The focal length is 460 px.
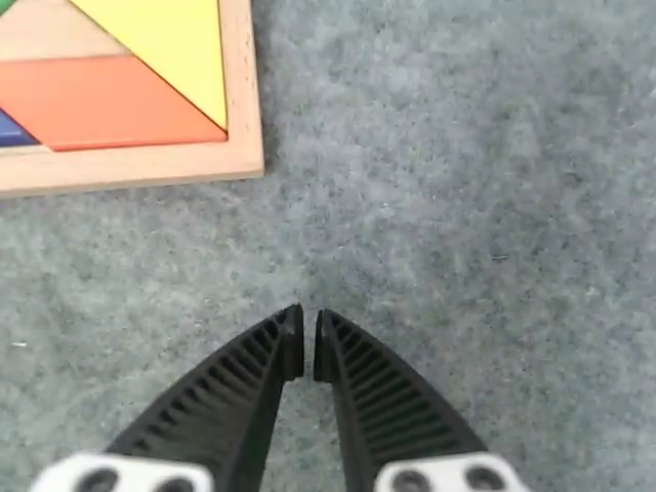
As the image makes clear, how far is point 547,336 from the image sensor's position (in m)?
0.14

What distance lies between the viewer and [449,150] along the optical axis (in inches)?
5.65

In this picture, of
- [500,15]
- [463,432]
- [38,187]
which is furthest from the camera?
[500,15]

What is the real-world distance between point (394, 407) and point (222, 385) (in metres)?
0.03

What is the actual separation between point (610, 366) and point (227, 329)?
0.11 metres

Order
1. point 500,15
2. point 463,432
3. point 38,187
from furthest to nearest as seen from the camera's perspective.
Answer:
point 500,15 → point 38,187 → point 463,432

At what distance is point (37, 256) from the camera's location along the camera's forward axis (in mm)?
134

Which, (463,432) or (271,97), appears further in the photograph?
(271,97)

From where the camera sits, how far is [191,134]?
0.426 ft

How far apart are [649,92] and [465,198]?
6.9 centimetres

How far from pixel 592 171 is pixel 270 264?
0.338ft

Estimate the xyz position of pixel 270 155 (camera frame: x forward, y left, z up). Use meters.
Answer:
(0.141, 0.016, 0.026)

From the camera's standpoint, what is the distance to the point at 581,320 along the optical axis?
5.50 inches

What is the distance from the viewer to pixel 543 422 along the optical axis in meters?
0.14

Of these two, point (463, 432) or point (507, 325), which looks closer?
point (463, 432)

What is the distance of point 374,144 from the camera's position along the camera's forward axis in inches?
5.63

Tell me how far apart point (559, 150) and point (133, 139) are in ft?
0.41

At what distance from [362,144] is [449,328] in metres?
0.06

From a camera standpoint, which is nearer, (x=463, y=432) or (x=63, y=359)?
(x=463, y=432)

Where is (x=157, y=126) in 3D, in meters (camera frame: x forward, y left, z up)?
(0.129, 0.046, 0.032)

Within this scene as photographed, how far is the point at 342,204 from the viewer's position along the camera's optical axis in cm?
14.0

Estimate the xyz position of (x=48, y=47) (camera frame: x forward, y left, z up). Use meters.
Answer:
(0.130, 0.077, 0.054)

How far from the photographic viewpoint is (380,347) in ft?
0.36
